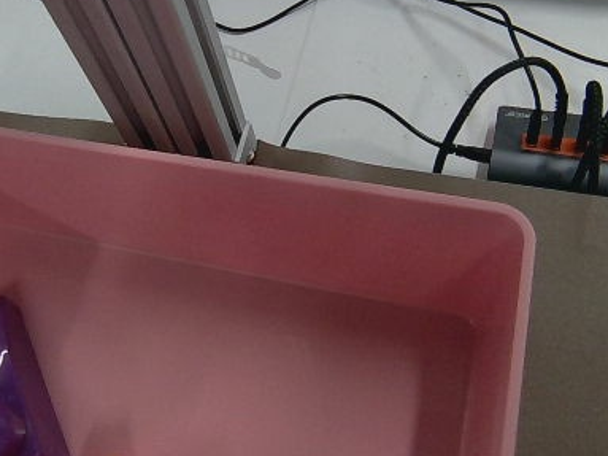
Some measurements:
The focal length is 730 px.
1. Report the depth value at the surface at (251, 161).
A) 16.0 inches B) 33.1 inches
A)
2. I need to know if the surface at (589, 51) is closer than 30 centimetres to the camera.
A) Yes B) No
B)
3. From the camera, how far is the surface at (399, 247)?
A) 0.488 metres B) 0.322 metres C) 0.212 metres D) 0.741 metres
B)
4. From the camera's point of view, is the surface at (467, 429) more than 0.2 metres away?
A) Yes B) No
A)
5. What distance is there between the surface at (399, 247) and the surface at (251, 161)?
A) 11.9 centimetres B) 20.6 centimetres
A)
